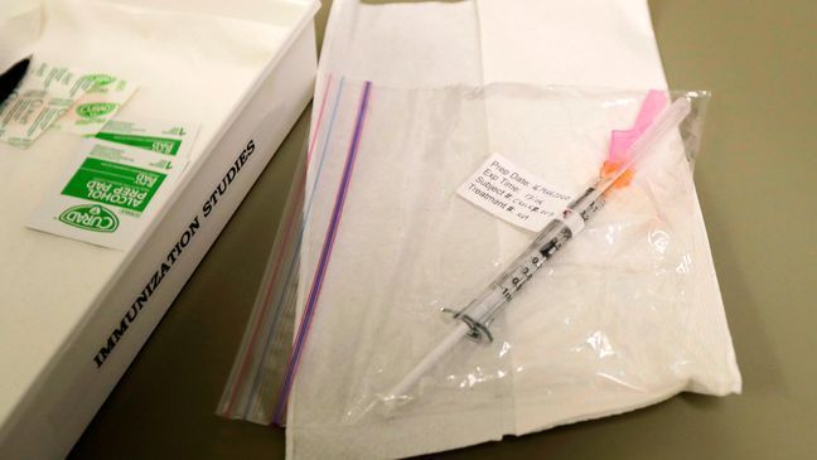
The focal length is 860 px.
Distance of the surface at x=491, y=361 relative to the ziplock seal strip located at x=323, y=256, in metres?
0.078 m
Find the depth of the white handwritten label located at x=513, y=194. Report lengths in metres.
0.353 m
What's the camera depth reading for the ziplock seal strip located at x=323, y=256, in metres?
0.340 m
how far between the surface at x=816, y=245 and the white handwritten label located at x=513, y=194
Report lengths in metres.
0.124 m
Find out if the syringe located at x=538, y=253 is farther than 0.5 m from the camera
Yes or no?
no
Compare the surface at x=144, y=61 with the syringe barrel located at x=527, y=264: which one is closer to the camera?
the syringe barrel located at x=527, y=264
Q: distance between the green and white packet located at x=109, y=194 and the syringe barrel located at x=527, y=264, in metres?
0.166 m
